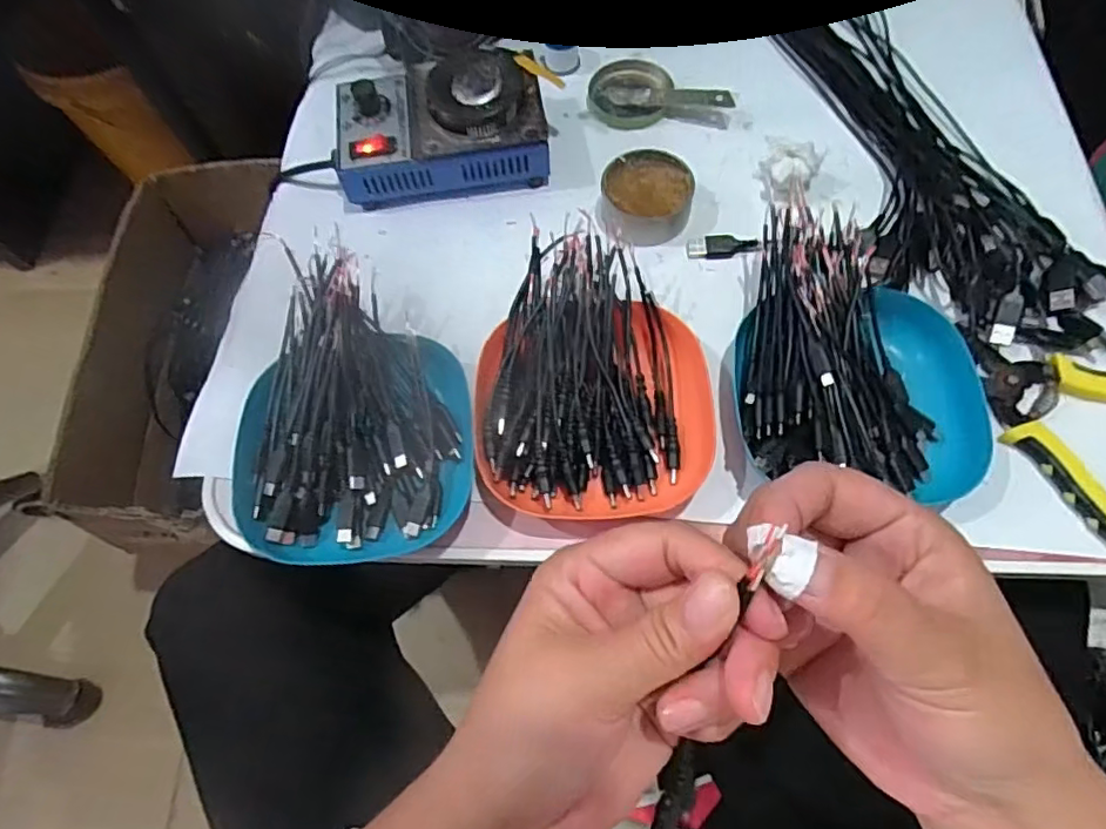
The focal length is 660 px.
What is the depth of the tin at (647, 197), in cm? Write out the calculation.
Edges: (647, 149), (647, 246)
True size ≈ 6.9 cm
Size in pixels = 246 − 149 = 97 px
Depth = focal length × true size / size in pixels = 660 × 6.9 / 97 = 46.9 cm
